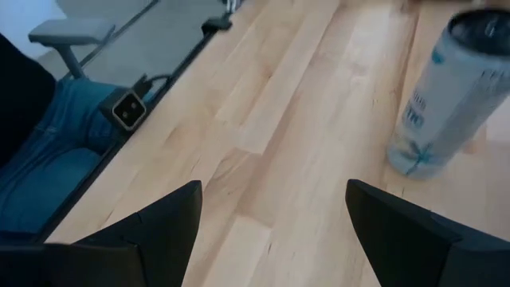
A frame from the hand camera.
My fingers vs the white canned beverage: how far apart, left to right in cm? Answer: 13.6 centimetres right
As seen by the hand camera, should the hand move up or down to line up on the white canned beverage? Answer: Up
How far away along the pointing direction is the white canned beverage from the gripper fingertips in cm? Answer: 8.7 centimetres
